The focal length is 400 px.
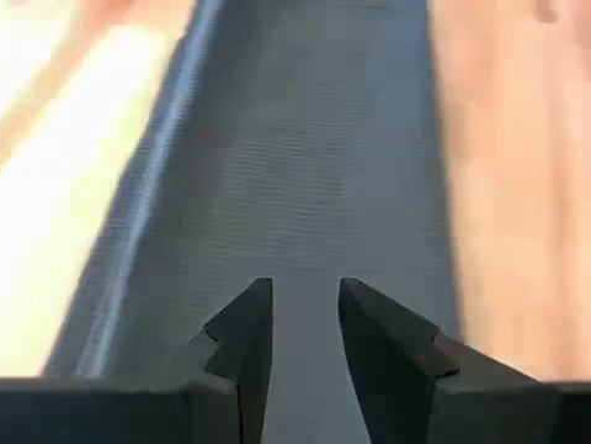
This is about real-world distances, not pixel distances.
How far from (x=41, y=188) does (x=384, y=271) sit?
7.74 inches

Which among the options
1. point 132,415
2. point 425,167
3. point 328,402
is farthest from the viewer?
point 425,167

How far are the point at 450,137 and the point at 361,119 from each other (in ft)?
0.189

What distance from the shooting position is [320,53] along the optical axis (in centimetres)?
29.1

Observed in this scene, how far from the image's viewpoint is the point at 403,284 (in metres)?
0.208

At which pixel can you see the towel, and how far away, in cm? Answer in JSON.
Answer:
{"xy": [292, 185], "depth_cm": 23.3}

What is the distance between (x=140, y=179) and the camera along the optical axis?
0.741ft

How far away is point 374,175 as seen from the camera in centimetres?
24.1

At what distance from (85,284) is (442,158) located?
0.216 meters

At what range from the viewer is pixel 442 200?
23.6cm

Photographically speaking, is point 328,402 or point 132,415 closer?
point 132,415

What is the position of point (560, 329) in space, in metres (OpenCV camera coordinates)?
(0.131, 0.054, 0.204)

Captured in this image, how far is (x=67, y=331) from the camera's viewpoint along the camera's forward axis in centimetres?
18.1

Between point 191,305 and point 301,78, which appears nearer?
point 191,305

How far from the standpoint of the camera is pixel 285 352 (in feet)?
0.611

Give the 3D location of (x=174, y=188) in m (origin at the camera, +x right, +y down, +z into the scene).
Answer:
(-0.070, -0.019, 0.225)

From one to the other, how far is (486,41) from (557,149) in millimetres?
107

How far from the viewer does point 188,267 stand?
203 mm
